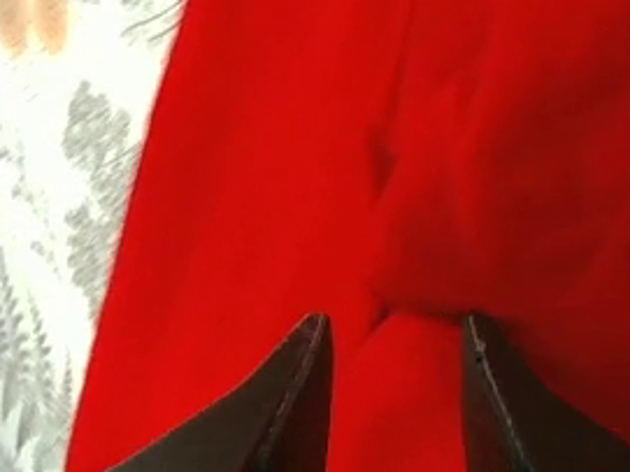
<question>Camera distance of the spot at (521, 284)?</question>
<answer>Close to 15.4 cm.</answer>
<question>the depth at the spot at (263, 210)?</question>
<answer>The depth is 21.2 cm.</answer>
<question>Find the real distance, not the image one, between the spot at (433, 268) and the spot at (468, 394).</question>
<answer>That's roughly 4.0 cm.</answer>
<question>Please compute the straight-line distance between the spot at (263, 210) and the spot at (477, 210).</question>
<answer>Somewhere around 6.8 cm.</answer>
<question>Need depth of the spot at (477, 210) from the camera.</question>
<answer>15.7 cm.</answer>
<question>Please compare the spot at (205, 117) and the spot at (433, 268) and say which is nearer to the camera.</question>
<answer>The spot at (433, 268) is nearer the lens.</answer>
